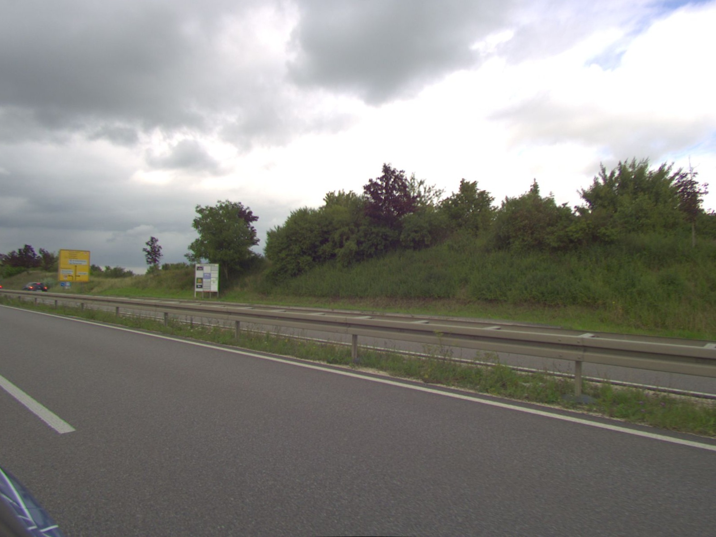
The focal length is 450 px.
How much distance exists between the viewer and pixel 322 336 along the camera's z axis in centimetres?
1187

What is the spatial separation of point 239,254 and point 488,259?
26135 millimetres

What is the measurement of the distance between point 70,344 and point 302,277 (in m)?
30.4

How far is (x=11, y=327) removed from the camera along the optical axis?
1385 centimetres

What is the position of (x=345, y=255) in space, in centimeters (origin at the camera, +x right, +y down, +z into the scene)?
(-103, -107, 3709)

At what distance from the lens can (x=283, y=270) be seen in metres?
40.1

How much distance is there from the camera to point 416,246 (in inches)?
1394

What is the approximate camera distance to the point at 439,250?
3318 centimetres

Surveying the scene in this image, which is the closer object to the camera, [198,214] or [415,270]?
[415,270]

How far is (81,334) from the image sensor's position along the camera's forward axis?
1176cm

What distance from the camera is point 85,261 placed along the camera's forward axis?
211 ft

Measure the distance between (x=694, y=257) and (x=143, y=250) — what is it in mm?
59369

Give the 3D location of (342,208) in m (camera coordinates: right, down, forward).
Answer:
(-1.41, -5.36, 41.04)

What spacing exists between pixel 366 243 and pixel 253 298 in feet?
39.2

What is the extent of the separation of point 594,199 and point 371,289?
59.3 feet

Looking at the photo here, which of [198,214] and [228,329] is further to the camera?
[198,214]

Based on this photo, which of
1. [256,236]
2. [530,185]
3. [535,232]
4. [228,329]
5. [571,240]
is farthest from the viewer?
[256,236]

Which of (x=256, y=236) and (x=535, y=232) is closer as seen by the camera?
(x=535, y=232)

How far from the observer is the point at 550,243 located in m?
25.9

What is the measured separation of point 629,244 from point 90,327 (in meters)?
25.4

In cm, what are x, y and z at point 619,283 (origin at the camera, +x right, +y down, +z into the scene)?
(1272, 73, 2146)

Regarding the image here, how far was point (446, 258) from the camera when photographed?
31.5m

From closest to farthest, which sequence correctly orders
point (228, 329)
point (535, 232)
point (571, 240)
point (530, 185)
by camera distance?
point (228, 329) → point (571, 240) → point (535, 232) → point (530, 185)
